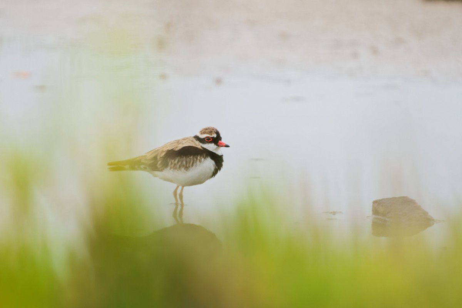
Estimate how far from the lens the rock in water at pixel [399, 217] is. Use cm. 134.0
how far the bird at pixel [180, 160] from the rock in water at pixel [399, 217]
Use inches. 12.9
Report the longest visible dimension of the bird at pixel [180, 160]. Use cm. 17.8
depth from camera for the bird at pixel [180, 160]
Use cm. 144.7
